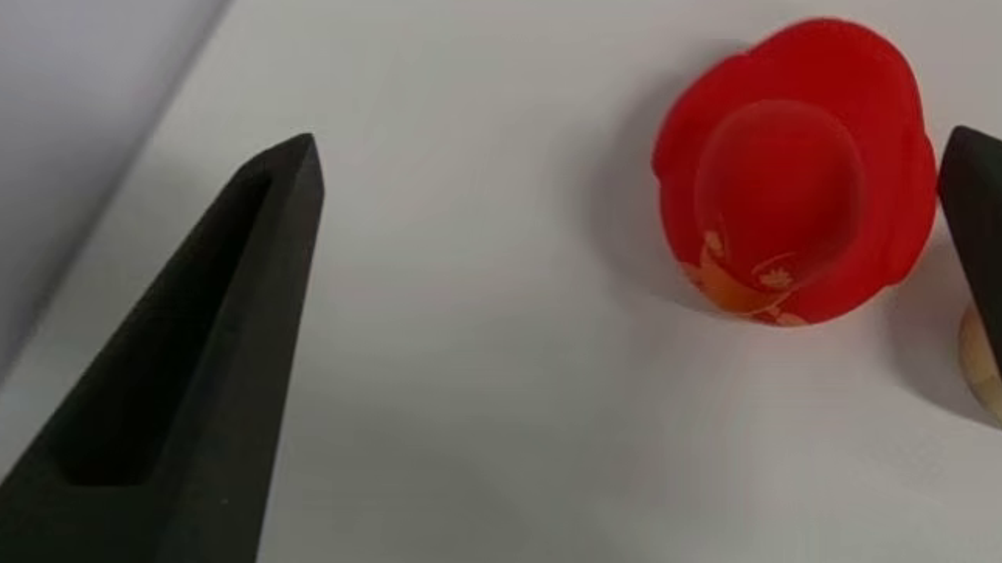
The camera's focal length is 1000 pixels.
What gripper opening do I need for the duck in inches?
1.9

